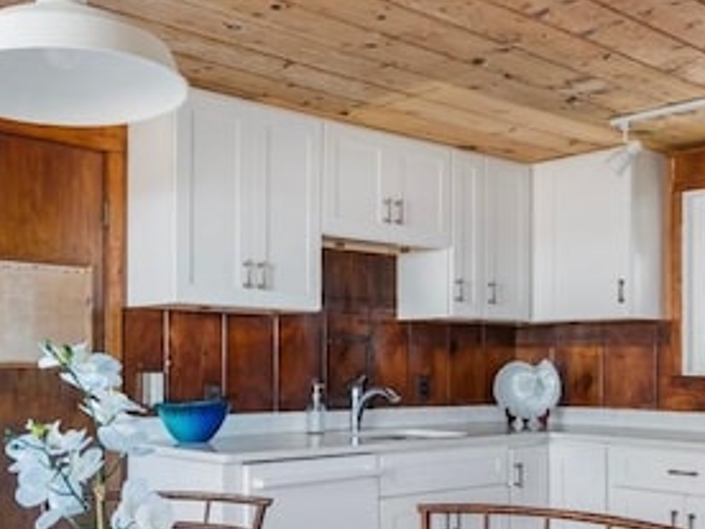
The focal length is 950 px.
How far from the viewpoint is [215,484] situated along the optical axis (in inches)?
115

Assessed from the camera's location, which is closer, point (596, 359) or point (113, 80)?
point (113, 80)

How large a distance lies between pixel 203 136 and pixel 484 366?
6.65 feet

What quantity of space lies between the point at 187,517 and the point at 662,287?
2.37 metres

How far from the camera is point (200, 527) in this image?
194 centimetres

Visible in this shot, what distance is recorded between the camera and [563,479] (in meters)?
3.98

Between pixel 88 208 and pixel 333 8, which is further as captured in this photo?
pixel 88 208

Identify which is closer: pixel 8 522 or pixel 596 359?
pixel 8 522

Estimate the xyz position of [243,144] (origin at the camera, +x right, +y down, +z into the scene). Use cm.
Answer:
(-39, -42, 340)

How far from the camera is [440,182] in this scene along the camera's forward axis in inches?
162

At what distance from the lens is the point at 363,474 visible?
10.7ft

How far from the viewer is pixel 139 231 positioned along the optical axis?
3281 millimetres

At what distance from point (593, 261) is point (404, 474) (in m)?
1.44

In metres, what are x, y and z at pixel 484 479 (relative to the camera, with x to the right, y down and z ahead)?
(0.50, 0.83, 3.71)

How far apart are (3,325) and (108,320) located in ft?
1.33

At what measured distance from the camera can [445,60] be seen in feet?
10.00

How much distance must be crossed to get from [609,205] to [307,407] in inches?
61.2

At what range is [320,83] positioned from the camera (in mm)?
3266

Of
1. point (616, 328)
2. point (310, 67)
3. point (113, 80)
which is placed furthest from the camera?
point (616, 328)

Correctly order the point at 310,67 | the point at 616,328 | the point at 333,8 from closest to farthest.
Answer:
the point at 333,8
the point at 310,67
the point at 616,328

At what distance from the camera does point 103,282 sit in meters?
3.24

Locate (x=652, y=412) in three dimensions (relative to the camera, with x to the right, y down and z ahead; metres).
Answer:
(1.30, 0.66, 4.30)

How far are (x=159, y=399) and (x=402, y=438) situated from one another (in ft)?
3.08
